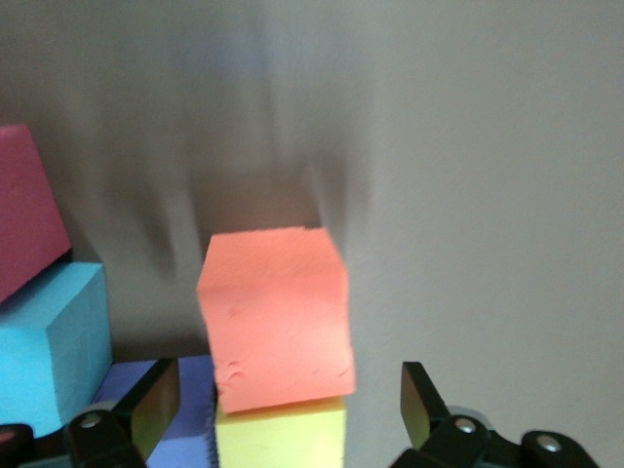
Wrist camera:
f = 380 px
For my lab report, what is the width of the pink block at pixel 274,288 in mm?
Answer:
approximately 55 millimeters
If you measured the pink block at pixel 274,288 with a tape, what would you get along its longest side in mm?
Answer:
approximately 81 millimeters
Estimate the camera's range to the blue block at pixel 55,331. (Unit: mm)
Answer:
approximately 148 millimeters
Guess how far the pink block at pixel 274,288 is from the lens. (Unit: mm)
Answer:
approximately 144 millimeters
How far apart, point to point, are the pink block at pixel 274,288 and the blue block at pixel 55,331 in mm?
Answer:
approximately 89 millimeters
